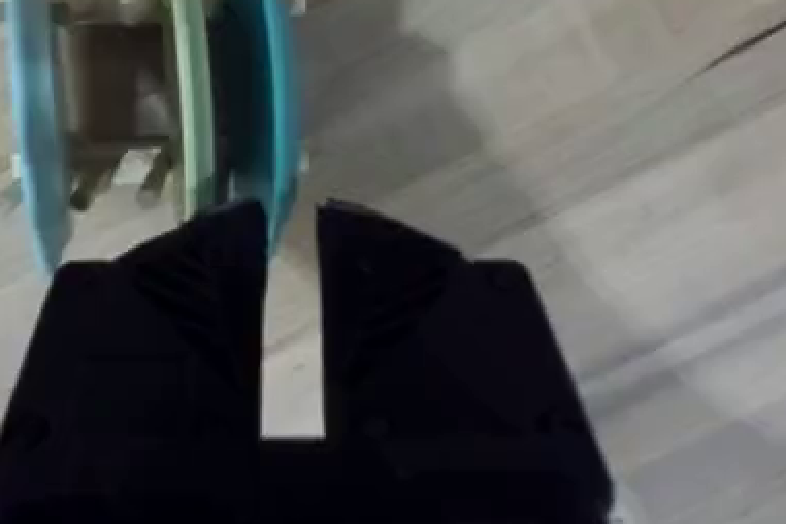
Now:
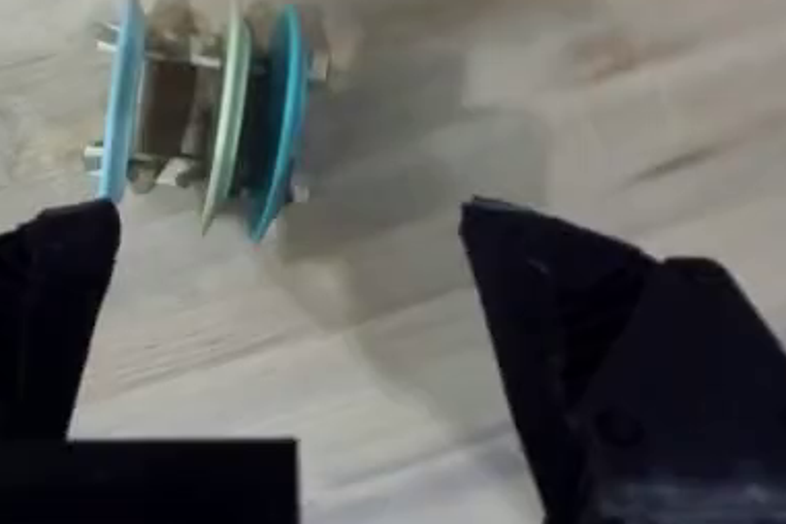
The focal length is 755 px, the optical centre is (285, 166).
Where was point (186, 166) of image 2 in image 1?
[148, 154]
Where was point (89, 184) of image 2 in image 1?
[29, 196]
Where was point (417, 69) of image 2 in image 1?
out of view
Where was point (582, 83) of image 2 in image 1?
out of view
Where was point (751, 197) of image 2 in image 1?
out of view
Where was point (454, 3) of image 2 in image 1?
out of view
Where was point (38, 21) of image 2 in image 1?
out of view
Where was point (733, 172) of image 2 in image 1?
out of view
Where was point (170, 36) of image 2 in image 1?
out of view
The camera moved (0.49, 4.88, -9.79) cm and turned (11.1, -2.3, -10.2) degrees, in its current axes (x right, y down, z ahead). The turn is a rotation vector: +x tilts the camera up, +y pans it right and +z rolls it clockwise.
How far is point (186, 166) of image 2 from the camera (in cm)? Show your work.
In image 1: (148, 154)
Lens distortion: small
Without the rotation = (148, 154) rotated by (-11.1, 2.3, 10.2) degrees = (169, 279)
Shift in y = 279 - 166 = 113 px
Pixels from centre = 279 - 166 = 113 px
Depth = (focal length * move down - pixels from centre * move ahead) / shift = (755 * 4.88 - 113 * (-9.79)) / 113 = (3684.4 - (-1106.27)) / 113 = 4790.67 / 113 = 42.4 cm
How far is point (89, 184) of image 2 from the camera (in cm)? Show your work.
In image 1: (29, 196)
Lens distortion: small
Without the rotation = (29, 196) rotated by (-11.1, 2.3, 10.2) degrees = (43, 299)
Shift in y = 299 - 184 = 115 px
Pixels from centre = 299 - 166 = 133 px
Depth = (focal length * move down - pixels from centre * move ahead) / shift = (755 * 4.88 - 133 * (-9.79)) / 115 = (3684.4 - (-1302.07)) / 115 = 4986.47 / 115 = 43.4 cm
